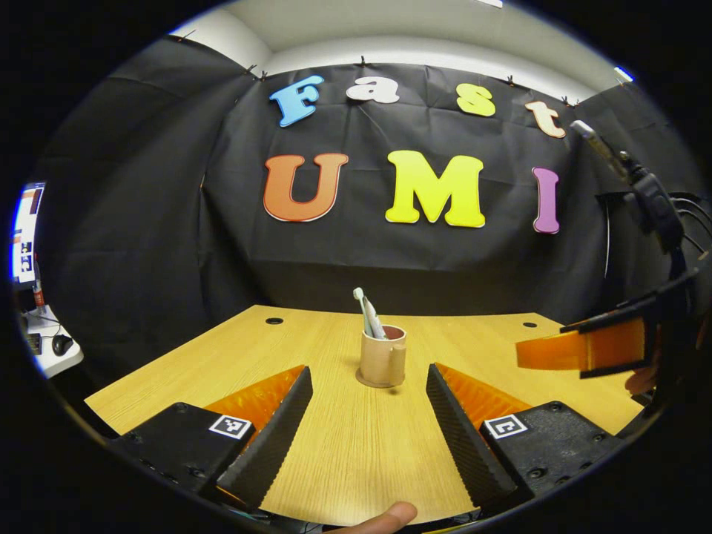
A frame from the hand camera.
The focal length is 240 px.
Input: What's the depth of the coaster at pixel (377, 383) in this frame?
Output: 0.340m
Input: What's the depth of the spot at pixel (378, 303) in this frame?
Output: 0.732m
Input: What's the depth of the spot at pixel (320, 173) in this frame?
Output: 0.715m
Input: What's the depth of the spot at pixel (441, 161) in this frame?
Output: 0.699m
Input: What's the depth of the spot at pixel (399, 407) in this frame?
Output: 0.275m
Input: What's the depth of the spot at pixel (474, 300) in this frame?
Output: 0.723m
